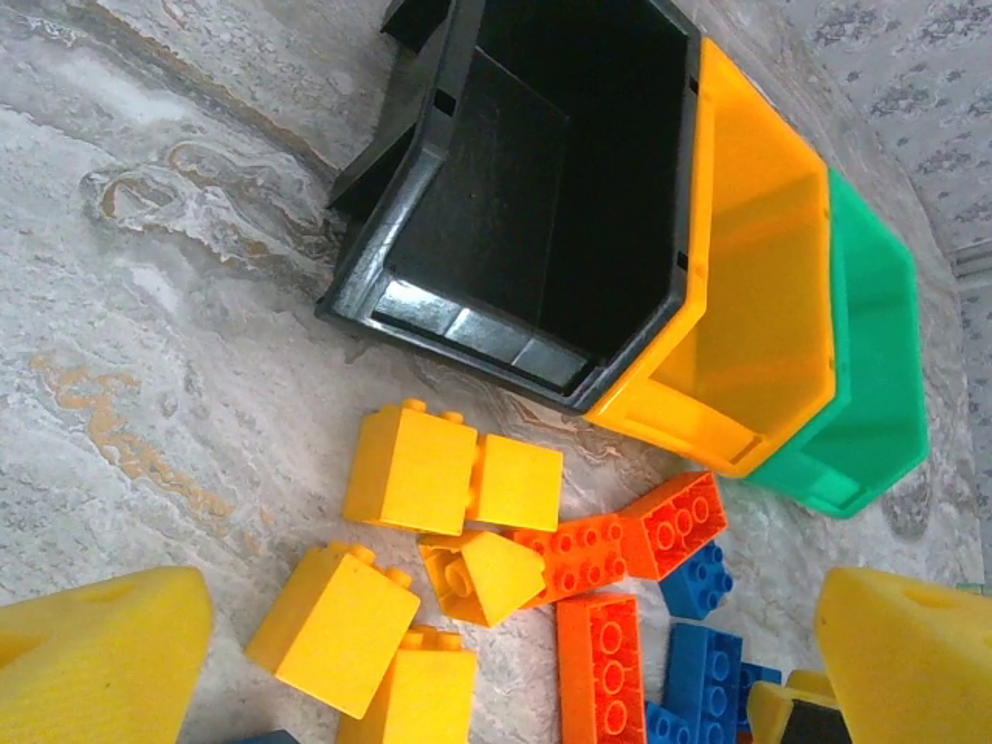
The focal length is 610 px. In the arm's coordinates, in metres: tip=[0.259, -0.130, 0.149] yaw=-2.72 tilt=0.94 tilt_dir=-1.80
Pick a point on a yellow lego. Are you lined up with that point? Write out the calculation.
Yellow lego: pixel (329, 636)
Where the gripper would land if it went straight down: (247, 564)
Offset right in the picture ~ 0.016 m
Offset up in the picture ~ -0.019 m
Picture right, in the arm's axes = (cos(yaw), sin(yaw)) = (cos(-2.72), sin(-2.72)) = (-0.912, -0.409)
Picture up, in the arm's axes = (-sin(yaw), cos(yaw)) = (0.409, -0.912)
Move = offset right * picture right + offset up * picture up = 0.016 * (-0.912, -0.409) + (-0.019) * (0.409, -0.912) = (-0.022, 0.011) m
Target = tip + move = (0.259, -0.130) + (-0.022, 0.011) = (0.237, -0.119) m
Distance to move = sqrt((-0.022)**2 + 0.011**2) = 0.025 m
Lined up (within 0.02 m)? 0.025 >= 0.02, so no
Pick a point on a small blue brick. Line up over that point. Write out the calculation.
Small blue brick: pixel (693, 589)
Where the gripper would land if it went straight down: (247, 564)
Offset right in the picture ~ 0.211 m
Offset up in the picture ~ -0.019 m
Picture right, in the arm's axes = (cos(yaw), sin(yaw)) = (cos(-2.72), sin(-2.72)) = (-0.912, -0.409)
Picture up, in the arm's axes = (-sin(yaw), cos(yaw)) = (0.409, -0.912)
Move = offset right * picture right + offset up * picture up = 0.211 * (-0.912, -0.409) + (-0.019) * (0.409, -0.912) = (-0.200, -0.069) m
Target = tip + move = (0.259, -0.130) + (-0.200, -0.069) = (0.059, -0.199) m
Distance to move = sqrt((-0.200)**2 + (-0.069)**2) = 0.212 m
Lined up before the move (within 0.02 m)? 0.212 >= 0.02, so no
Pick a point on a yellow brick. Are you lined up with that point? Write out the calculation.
Yellow brick: pixel (484, 574)
Where the gripper would land if it went straight down: (247, 564)
Offset right in the picture ~ 0.072 m
Offset up in the picture ~ -0.005 m
Picture right, in the arm's axes = (cos(yaw), sin(yaw)) = (cos(-2.72), sin(-2.72)) = (-0.912, -0.409)
Picture up, in the arm's axes = (-sin(yaw), cos(yaw)) = (0.409, -0.912)
Move = offset right * picture right + offset up * picture up = 0.072 * (-0.912, -0.409) + (-0.005) * (0.409, -0.912) = (-0.068, -0.025) m
Target = tip + move = (0.259, -0.130) + (-0.068, -0.025) = (0.191, -0.155) m
Distance to move = sqrt((-0.068)**2 + (-0.025)**2) = 0.072 m
Lined up (within 0.02 m)? 0.072 >= 0.02, so no
